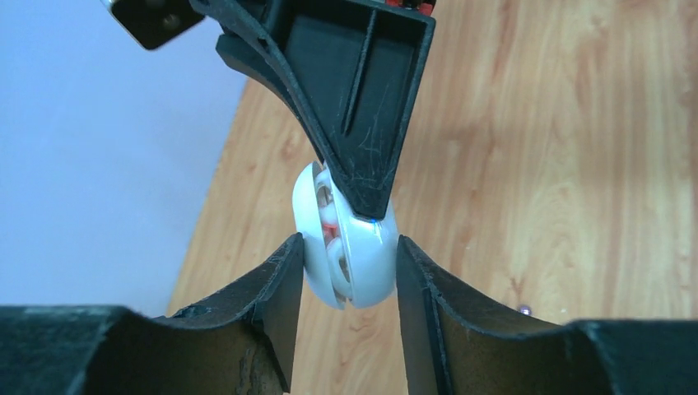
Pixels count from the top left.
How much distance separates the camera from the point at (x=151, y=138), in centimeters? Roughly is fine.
roughly 53 centimeters
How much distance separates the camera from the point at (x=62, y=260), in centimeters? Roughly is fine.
roughly 44 centimeters
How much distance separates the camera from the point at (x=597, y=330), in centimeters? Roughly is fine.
roughly 3 centimeters
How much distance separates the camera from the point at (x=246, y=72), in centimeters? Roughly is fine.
roughly 19 centimeters
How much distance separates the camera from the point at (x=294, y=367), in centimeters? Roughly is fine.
roughly 44 centimeters
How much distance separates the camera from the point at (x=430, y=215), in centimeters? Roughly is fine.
roughly 42 centimeters
